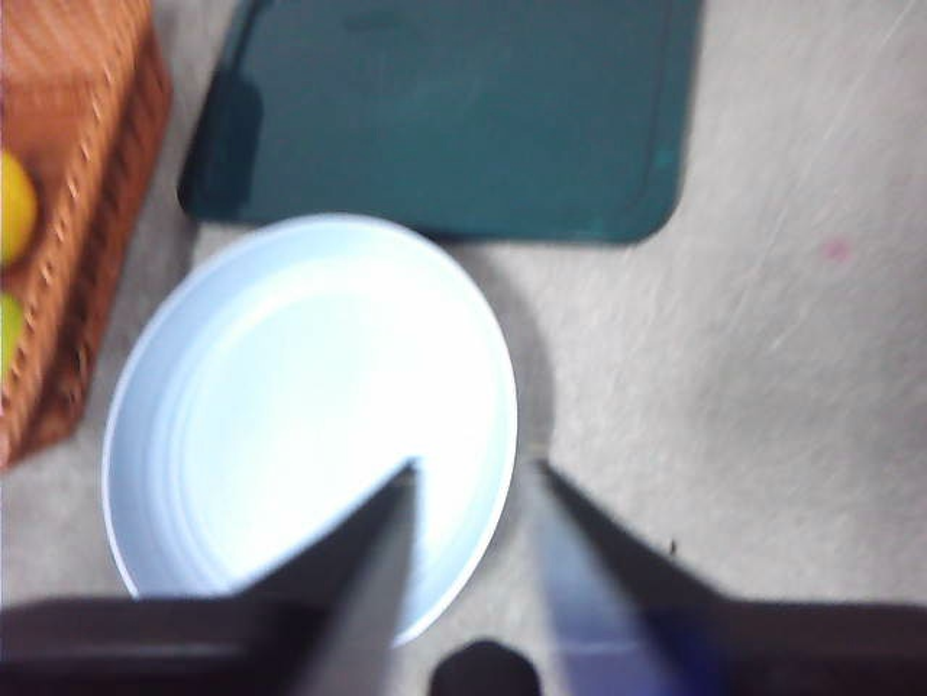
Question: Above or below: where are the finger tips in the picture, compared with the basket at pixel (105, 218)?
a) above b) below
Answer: b

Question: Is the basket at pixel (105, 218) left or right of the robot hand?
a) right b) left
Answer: b

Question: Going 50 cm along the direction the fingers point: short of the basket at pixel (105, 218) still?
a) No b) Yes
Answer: a

